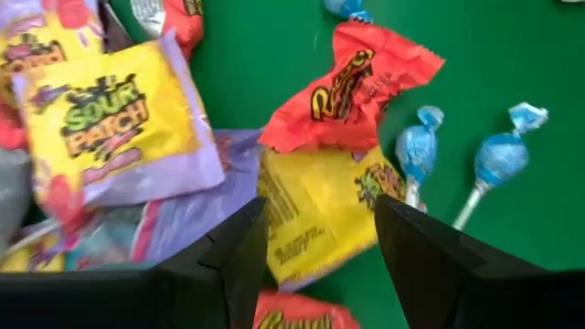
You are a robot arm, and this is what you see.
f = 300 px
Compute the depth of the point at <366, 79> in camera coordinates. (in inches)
Around 5.3 in.

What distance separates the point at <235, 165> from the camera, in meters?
Around 0.130 m.

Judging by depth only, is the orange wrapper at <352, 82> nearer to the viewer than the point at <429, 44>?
Yes.

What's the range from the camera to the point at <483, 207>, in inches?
Around 5.7 in.

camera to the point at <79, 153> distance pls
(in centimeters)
Around 12.2 cm.

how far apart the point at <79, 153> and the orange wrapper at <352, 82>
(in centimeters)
Around 12.1 cm.

